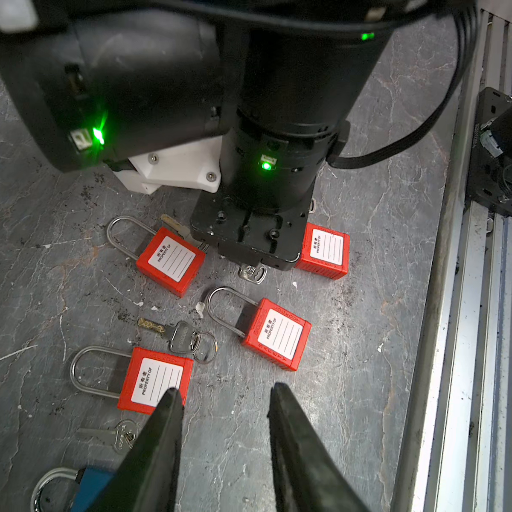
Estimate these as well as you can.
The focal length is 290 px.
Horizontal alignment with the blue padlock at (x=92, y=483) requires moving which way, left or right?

Left

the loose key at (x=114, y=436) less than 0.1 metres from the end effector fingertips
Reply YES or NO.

NO

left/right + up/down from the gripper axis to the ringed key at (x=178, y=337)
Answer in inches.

1.4 inches to the left and 3.2 inches down

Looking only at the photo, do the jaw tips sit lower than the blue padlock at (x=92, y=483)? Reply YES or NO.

NO

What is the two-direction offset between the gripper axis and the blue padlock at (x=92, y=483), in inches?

3.3 inches to the left and 4.8 inches down

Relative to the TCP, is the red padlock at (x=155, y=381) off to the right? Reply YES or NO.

NO

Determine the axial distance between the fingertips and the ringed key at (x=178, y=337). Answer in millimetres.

116 millimetres

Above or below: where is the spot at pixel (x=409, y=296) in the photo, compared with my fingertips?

Above

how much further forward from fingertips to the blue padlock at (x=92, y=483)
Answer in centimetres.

3.9 centimetres

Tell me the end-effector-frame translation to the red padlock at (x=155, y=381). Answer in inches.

1.9 inches to the left, 3.4 inches down and 3.2 inches forward

